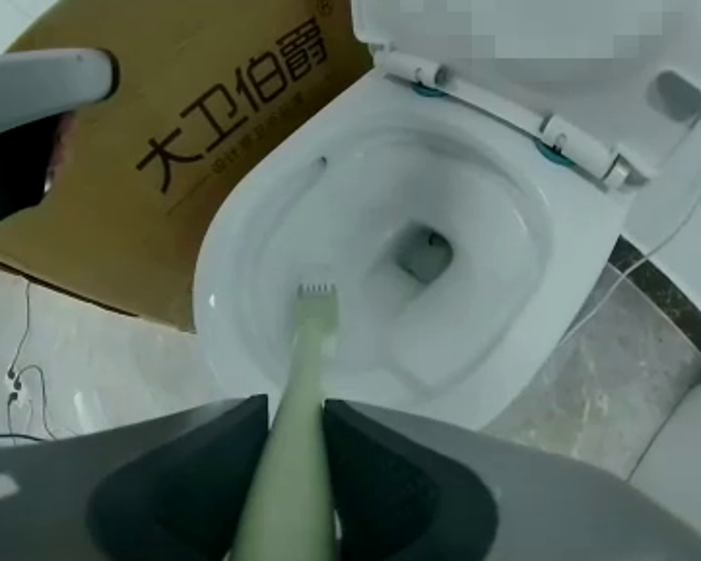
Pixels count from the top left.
Can you tell how far the bowl at (x=239, y=237) is from the camera?
[A] 0.191 m
[B] 0.304 m
[C] 0.075 m
[D] 0.120 m
=> B
How far into the scene is the drain at (x=428, y=253), counting from the camera?
[A] 1.013 m
[B] 0.259 m
[C] 0.131 m
[D] 0.513 m
=> D
Measure the bowl at (x=239, y=237) to the drain at (x=428, y=253), straight line.
[A] 0.331 m
[B] 0.644 m
=> A
